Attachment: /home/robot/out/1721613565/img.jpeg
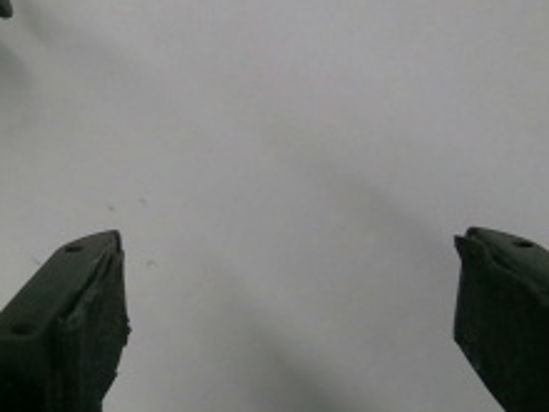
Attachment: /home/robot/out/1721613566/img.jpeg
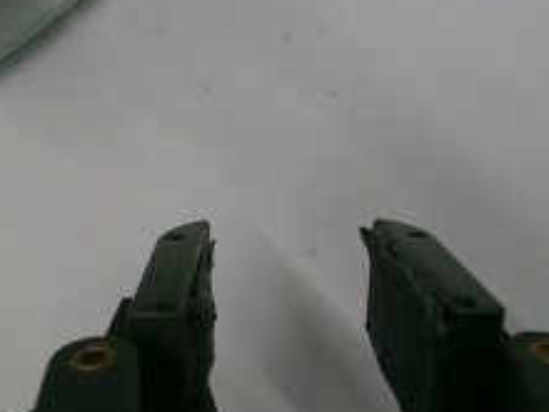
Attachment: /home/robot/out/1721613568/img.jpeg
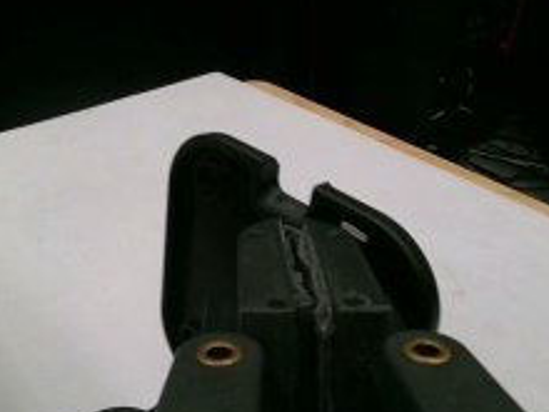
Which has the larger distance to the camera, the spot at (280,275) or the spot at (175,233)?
spot at (175,233)
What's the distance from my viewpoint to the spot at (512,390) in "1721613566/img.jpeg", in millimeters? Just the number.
67
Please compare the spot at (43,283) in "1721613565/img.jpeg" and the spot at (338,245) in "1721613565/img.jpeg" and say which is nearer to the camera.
spot at (43,283) in "1721613565/img.jpeg"
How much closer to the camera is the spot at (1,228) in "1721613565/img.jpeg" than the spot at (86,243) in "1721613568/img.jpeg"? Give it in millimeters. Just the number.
175
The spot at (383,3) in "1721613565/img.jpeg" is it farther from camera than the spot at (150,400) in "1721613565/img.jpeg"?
Yes.
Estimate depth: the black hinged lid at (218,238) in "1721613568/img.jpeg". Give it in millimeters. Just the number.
128
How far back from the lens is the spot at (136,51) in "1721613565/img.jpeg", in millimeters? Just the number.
195
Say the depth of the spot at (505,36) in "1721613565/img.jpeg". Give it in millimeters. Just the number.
202
